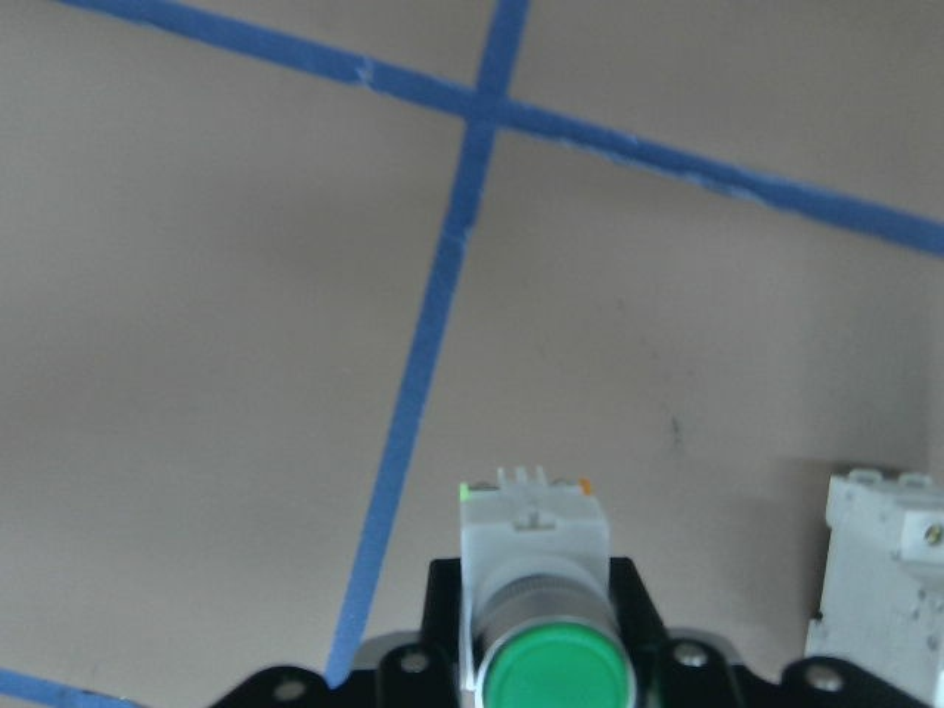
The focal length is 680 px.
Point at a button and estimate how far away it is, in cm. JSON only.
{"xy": [534, 536], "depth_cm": 14.3}
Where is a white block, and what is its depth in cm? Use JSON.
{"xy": [879, 568], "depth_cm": 20.7}
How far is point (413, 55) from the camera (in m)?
0.22
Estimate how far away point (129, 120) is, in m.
0.22
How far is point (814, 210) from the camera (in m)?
0.23
